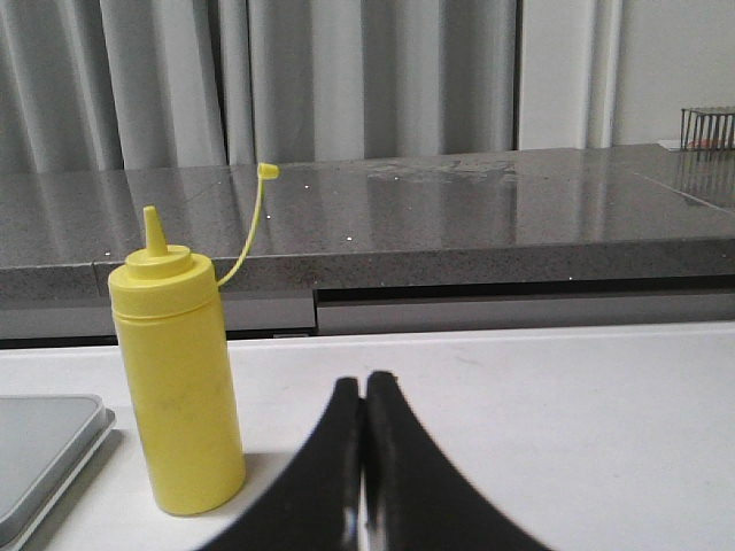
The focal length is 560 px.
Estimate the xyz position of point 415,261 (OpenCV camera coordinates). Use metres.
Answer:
(0.052, -0.001, 0.577)

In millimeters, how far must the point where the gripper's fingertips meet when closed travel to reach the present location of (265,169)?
277

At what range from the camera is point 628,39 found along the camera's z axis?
3.485 ft

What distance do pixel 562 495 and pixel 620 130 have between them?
3.041 ft

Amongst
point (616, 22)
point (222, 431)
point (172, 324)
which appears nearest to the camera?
point (172, 324)

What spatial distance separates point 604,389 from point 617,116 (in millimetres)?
790

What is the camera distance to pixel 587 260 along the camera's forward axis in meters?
0.567

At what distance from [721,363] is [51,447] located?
553 mm

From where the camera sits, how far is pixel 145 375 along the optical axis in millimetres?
341

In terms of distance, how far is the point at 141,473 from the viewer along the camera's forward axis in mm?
419

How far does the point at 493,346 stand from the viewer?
1.872 ft

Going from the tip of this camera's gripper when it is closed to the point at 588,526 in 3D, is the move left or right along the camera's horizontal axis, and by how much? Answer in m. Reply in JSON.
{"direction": "right", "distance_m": 0.134}

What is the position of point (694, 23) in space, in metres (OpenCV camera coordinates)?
(0.609, -0.441, 1.051)

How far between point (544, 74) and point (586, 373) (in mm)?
764

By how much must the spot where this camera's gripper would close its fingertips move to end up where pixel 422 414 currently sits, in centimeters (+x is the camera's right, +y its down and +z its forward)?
(4.5, 9.4, 35.1)

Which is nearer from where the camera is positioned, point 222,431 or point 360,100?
point 222,431

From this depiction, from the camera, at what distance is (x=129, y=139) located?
1164mm

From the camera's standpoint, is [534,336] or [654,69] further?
[654,69]

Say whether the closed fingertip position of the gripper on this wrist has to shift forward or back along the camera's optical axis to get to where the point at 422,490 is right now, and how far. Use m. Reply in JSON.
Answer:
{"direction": "back", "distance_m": 0.044}

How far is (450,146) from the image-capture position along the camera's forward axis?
3.867ft

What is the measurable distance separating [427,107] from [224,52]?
41.6 centimetres

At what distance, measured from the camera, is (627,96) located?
109.5cm

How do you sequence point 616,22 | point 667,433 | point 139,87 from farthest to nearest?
point 139,87 > point 616,22 > point 667,433

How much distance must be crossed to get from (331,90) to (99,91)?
0.465 m

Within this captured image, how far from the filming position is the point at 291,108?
45.96 inches

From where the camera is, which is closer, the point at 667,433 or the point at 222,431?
the point at 222,431

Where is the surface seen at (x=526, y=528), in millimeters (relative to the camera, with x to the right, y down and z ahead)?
(100, 163, 349)
